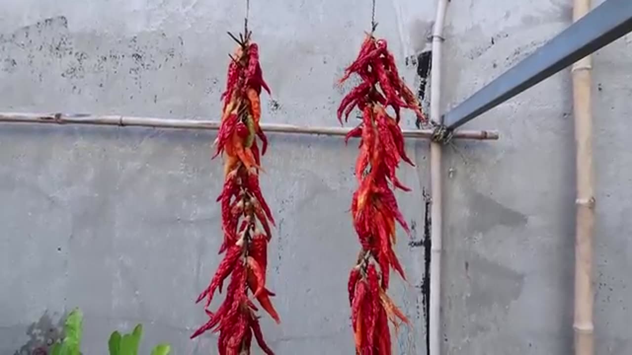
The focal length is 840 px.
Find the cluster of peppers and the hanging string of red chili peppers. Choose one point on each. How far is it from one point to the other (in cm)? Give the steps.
Cluster of peppers: at (375, 191), depth ~ 143.8 cm
Hanging string of red chili peppers: at (241, 209), depth ~ 144.8 cm
Difference in the image plane ~ 23.2 cm
Depth difference = 144.8 - 143.8 = 1.0 cm
Total distance = sqrt(difference in the image plane**2 + depth difference**2) = sqrt(23.2**2 + 1.0**2) = 23.2 cm
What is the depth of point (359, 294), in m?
1.411
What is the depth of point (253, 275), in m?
1.429
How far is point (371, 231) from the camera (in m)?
1.425
